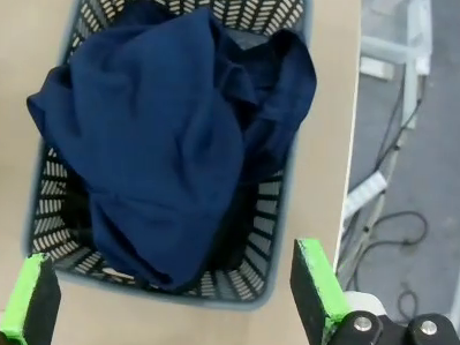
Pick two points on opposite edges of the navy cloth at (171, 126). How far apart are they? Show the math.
True size: about 18.3 cm
Edge pixels: (75, 52), (246, 183)
Size in pixels = sqrt((246 - 75)^2 + (183 - 52)^2) = 215 px
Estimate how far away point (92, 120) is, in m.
0.279
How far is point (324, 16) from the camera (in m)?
0.498
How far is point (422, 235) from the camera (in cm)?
133.9
